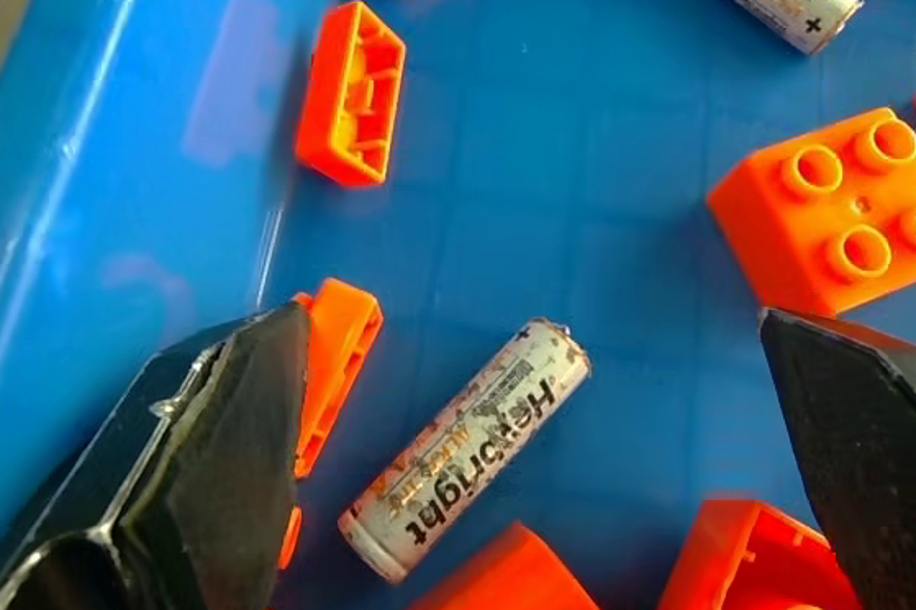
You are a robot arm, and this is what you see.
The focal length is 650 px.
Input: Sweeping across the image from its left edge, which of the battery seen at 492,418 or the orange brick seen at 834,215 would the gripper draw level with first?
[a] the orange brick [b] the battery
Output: b
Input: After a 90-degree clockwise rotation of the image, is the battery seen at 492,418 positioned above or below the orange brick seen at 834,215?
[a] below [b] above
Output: b
